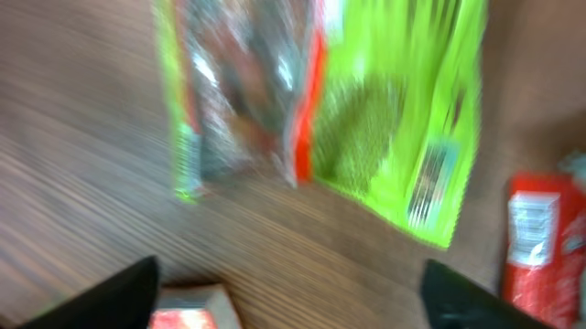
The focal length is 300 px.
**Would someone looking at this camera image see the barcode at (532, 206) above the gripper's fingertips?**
Yep

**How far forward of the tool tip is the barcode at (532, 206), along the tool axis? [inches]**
1.9 inches

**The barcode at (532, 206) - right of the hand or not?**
Yep

